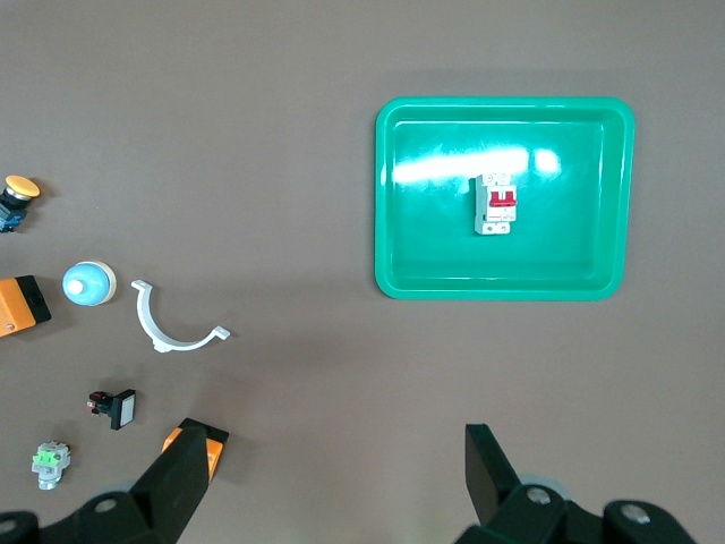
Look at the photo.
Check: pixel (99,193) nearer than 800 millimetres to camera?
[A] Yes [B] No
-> [A] Yes
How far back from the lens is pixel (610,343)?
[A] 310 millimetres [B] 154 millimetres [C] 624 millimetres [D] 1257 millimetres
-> [C] 624 millimetres
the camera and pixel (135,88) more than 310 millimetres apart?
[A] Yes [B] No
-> [A] Yes
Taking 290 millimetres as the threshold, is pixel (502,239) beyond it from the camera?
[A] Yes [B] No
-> [A] Yes
